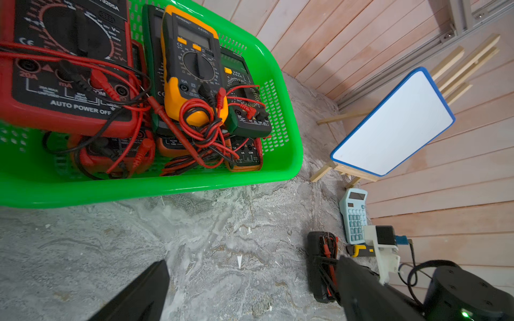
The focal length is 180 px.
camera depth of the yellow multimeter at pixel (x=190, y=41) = 20.7 centimeters
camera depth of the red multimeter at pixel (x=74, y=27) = 15.5 centimeters
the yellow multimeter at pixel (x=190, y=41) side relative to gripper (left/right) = left
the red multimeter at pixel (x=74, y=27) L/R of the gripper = left
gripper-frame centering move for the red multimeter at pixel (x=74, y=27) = 15.4 centimeters left and 11.7 centimeters up
